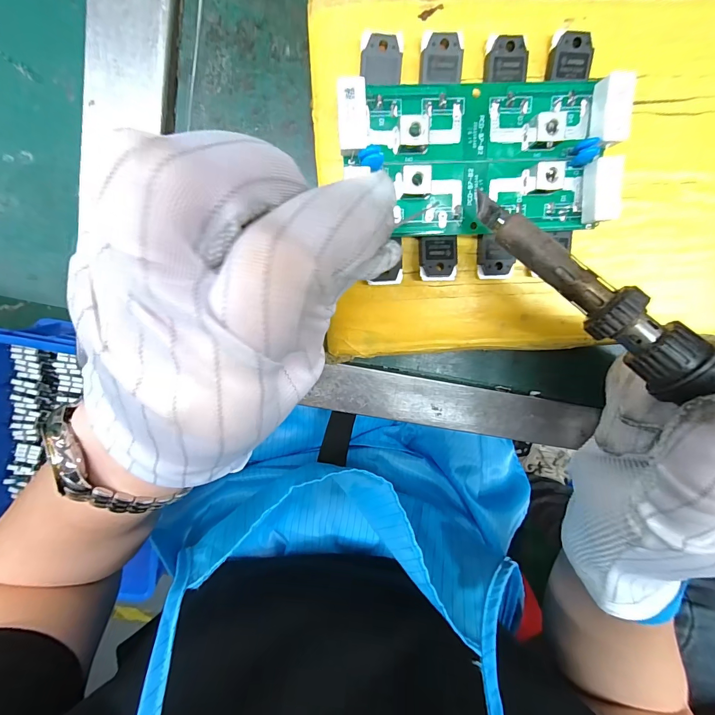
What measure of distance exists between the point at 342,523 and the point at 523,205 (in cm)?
24.0

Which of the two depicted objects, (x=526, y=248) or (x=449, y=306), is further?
(x=449, y=306)

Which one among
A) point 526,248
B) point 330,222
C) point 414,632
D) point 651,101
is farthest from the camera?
point 414,632

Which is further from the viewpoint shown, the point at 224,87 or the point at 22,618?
the point at 22,618

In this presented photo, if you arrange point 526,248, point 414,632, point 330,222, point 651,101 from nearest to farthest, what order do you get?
point 330,222, point 526,248, point 651,101, point 414,632

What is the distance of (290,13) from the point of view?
14.4 cm

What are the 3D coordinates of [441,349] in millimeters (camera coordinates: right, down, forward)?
(39, -4, 166)

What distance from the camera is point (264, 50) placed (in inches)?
5.76

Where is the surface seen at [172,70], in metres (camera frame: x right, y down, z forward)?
(-0.075, -0.116, 0.143)

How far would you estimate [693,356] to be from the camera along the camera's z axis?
105 millimetres

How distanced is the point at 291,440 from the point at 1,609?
20.1 centimetres

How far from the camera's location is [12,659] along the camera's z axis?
0.17 m

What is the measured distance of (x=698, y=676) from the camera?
34.6cm

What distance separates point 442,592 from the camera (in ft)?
0.59

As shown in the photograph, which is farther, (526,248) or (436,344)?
(436,344)

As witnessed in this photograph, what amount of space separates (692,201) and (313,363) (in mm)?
178

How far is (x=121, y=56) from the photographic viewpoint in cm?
13.8

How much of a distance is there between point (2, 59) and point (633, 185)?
10.25 inches

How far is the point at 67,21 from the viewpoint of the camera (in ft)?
0.44

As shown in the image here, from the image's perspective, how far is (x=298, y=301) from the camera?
0.270ft

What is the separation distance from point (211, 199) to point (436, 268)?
100 millimetres

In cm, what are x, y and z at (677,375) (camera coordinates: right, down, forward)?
(9.7, 0.5, 10.7)

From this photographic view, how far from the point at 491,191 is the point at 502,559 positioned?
0.20 meters
